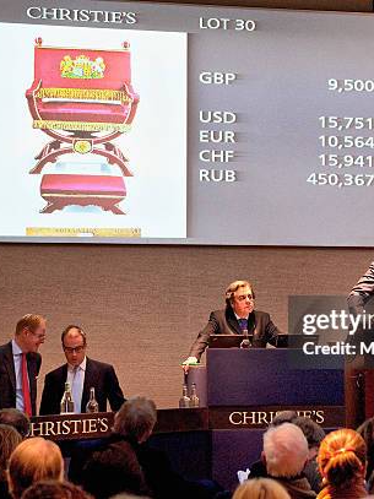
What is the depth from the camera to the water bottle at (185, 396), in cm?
711.3
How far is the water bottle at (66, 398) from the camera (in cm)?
671.5
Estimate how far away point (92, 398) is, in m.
6.754
